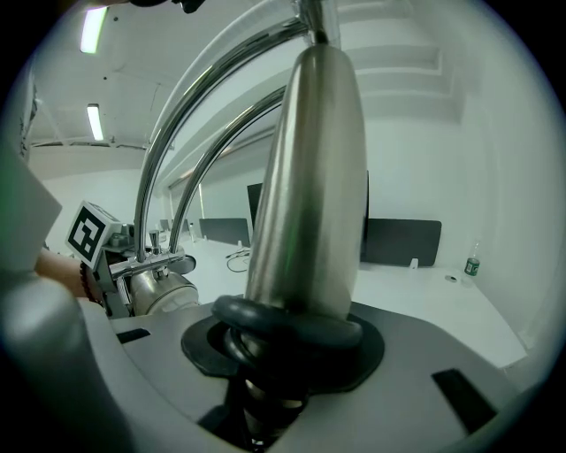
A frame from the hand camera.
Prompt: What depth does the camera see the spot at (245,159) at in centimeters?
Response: 125.3 cm

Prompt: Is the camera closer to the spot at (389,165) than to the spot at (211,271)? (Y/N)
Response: Y

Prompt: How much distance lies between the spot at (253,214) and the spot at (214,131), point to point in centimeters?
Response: 120.0 cm

